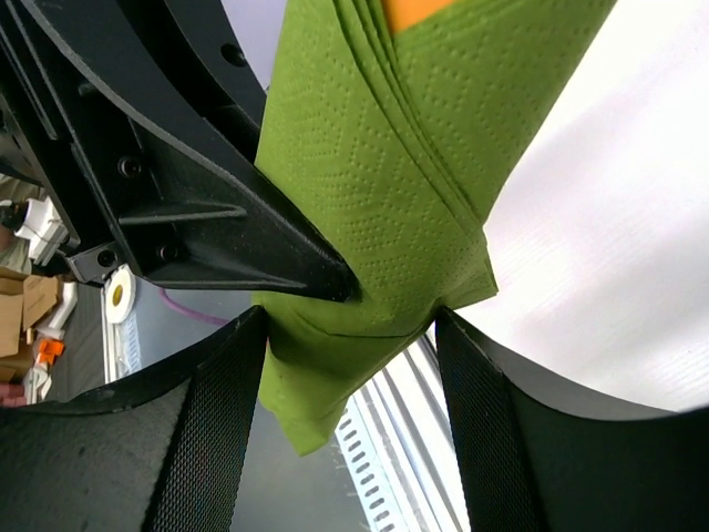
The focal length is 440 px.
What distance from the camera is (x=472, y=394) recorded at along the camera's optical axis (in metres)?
0.11

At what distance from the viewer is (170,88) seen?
11.6cm

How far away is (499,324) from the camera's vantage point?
0.36 m

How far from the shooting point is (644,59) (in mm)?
342

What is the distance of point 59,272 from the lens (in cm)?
148.1

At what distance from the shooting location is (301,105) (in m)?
0.08

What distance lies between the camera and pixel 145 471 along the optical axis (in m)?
0.07

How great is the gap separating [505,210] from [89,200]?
33.1 cm

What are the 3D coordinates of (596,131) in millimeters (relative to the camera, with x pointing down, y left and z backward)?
(-110, -196, -351)

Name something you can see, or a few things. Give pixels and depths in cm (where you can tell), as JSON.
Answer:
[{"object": "napkin", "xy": [388, 166], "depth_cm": 7.8}, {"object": "orange utensil", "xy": [417, 9]}]

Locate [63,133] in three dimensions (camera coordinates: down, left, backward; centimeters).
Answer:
(-3.9, 8.6, -12.6)

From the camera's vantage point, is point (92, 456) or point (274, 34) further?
point (274, 34)

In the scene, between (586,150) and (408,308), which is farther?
(586,150)

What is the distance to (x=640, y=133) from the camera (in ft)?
1.08

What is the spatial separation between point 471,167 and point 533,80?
1.7cm

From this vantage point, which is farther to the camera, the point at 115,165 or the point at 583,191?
the point at 583,191

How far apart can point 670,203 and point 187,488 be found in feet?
1.15

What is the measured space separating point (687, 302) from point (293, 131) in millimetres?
310
